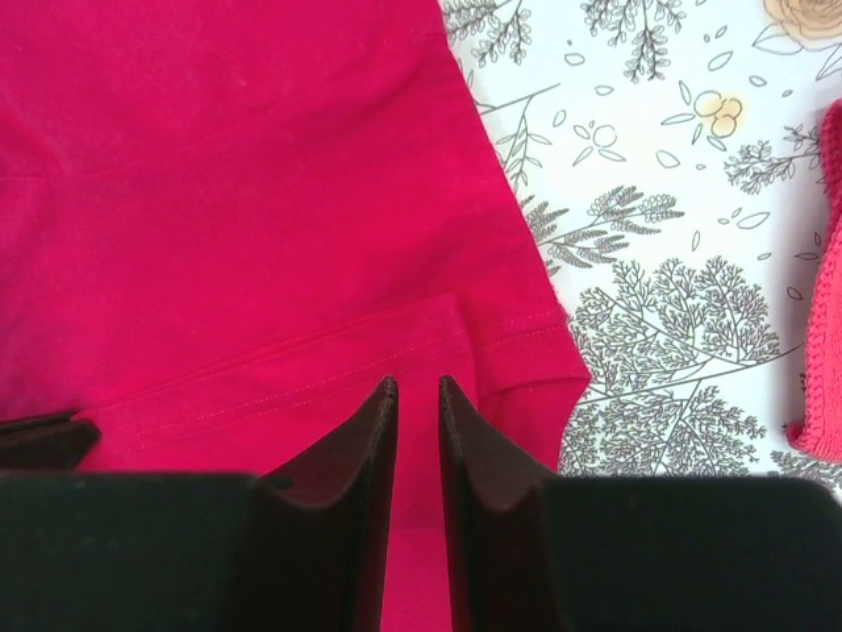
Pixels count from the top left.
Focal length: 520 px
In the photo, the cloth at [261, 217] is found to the left of the gripper.
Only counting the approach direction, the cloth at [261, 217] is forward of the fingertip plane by 3.2 inches.
